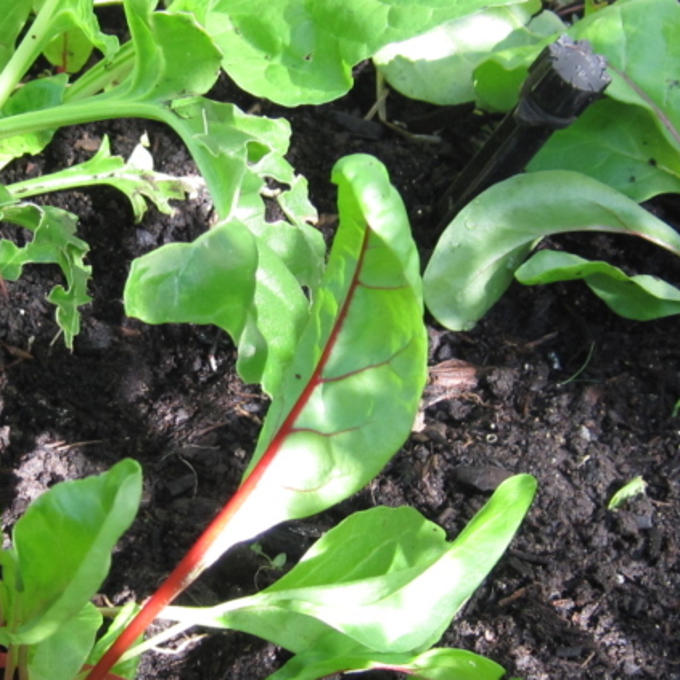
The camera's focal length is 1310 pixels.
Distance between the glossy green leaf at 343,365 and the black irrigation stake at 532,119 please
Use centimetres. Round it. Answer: 15
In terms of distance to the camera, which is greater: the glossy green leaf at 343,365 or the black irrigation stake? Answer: black irrigation stake
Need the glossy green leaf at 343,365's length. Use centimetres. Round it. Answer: 12
